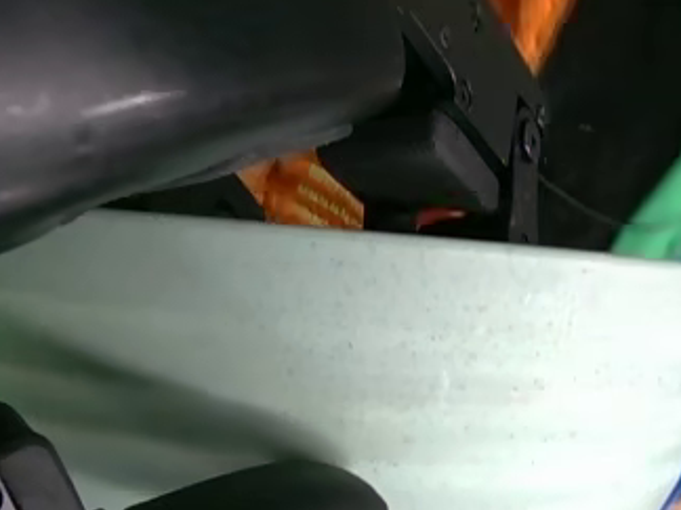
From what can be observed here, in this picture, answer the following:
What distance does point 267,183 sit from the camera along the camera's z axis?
39.0 centimetres

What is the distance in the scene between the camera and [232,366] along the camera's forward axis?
0.117 metres

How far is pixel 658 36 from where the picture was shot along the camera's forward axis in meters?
0.749

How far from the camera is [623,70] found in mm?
789

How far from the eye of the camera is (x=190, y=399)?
11.8 centimetres

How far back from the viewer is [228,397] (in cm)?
11.8
